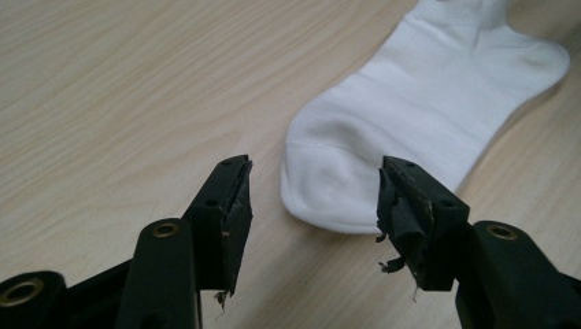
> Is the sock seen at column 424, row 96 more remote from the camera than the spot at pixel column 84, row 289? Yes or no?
yes
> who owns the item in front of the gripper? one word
Unknown
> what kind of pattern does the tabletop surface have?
light wood grain
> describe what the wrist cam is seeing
A white sock is lying on a light wood-look surface, toward the upper right of the view. Two black gripper fingers with worn, frayed tips reach in from the bottom, and the right one overlaps the sock in the view. Nothing else is on the visible part of the surface.
